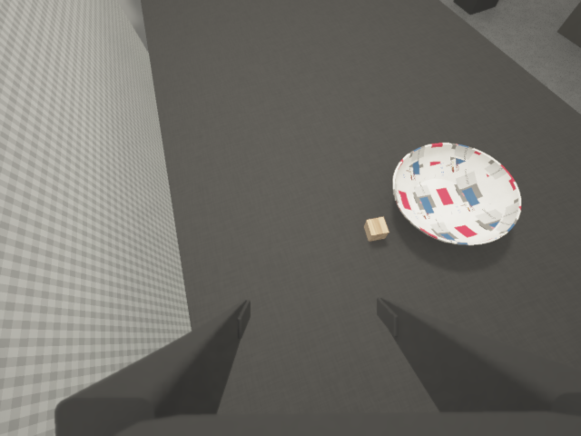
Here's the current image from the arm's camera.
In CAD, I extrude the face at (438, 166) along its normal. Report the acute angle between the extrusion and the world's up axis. 39°
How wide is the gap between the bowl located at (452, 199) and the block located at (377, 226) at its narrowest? 2.2 cm
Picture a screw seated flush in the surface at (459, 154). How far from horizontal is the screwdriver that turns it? 34°
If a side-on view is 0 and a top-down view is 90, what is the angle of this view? 64°
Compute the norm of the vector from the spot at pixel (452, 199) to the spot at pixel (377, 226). 11.9 cm
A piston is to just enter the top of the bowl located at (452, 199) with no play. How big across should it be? 14.1 cm
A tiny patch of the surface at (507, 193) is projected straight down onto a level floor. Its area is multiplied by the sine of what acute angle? 31°
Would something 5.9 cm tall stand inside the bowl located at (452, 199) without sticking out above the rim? no
